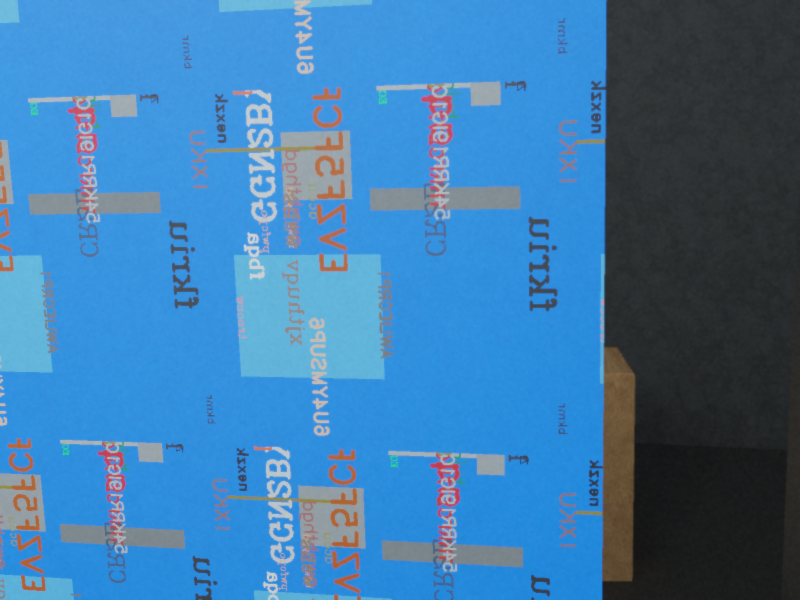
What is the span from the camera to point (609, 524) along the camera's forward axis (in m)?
2.312

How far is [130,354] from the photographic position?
0.571 feet

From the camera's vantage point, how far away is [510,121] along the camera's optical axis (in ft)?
0.508

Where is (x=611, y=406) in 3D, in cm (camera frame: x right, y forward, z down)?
(47.4, 226.1, 23.9)

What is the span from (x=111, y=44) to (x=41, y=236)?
0.115ft

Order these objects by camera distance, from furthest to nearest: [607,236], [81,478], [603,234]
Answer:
[607,236] > [81,478] > [603,234]

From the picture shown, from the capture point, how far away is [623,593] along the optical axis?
2.283 meters

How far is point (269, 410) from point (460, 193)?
4.9 centimetres

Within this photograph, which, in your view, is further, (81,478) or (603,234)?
(81,478)

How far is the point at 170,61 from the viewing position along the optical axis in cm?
16.3

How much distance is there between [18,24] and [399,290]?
7.7 centimetres

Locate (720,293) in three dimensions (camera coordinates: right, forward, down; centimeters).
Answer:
(100.4, 315.8, -2.0)

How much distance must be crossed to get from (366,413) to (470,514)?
0.95 inches

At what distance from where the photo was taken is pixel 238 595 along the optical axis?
179mm

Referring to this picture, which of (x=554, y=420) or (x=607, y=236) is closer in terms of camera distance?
(x=554, y=420)

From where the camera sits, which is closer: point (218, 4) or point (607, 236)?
point (218, 4)

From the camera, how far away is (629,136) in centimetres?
313.4

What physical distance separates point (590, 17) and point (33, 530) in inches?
5.18

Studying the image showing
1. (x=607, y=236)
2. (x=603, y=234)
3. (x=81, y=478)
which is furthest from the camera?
(x=607, y=236)

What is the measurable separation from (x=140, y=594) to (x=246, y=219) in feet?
0.236

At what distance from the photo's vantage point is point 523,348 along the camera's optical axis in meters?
0.161

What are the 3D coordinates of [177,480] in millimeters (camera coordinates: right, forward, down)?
(-39, 177, 32)

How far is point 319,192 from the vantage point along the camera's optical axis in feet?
0.533
